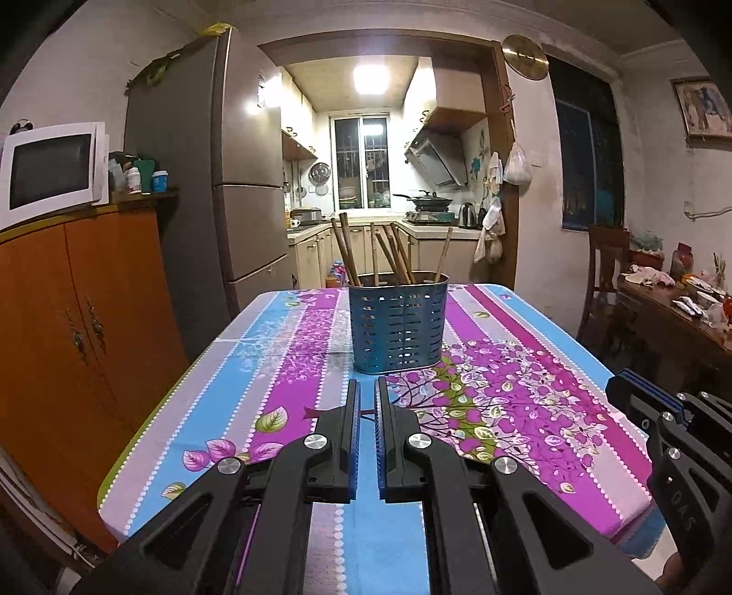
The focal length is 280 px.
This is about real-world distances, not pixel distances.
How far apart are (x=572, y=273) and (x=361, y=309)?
72.96 inches

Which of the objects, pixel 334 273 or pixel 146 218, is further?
pixel 334 273

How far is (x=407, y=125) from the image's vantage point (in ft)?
8.772

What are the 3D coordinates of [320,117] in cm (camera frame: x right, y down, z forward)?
(-60.1, -258.6, 307.8)

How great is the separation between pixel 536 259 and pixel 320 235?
1.931 metres

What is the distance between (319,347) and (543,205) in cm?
163.5

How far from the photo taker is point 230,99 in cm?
72.0

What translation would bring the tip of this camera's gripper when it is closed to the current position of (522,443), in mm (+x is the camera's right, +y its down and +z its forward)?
(189, 123, 142)

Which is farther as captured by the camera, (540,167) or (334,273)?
(334,273)

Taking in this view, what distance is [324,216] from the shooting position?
355.0cm

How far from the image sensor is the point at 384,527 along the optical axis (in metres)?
0.200

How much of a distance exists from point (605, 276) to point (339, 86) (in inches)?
119.22

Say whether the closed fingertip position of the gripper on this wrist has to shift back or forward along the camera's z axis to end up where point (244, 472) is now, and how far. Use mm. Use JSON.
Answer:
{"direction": "back", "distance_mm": 72}

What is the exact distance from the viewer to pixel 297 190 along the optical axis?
11.123 ft

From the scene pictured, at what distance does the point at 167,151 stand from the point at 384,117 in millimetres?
3252

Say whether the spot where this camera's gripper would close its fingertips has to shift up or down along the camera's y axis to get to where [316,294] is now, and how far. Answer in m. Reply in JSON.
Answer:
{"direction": "up", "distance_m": 0.085}

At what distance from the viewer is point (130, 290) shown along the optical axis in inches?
26.01

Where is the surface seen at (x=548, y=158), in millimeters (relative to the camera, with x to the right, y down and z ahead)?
(1138, -954, 1280)

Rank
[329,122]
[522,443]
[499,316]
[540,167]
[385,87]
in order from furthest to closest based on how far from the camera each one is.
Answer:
[329,122]
[385,87]
[540,167]
[499,316]
[522,443]

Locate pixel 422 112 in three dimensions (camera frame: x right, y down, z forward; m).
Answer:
(0.430, -1.505, 1.706)

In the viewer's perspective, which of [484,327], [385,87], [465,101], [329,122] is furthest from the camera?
[329,122]

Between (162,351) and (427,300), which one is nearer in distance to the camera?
(427,300)

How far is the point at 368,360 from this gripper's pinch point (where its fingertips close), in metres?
0.303

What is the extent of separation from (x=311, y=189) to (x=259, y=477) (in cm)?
379.6

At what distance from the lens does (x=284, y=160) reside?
3022mm

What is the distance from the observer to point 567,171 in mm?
1326

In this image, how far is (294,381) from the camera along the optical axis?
0.425 metres
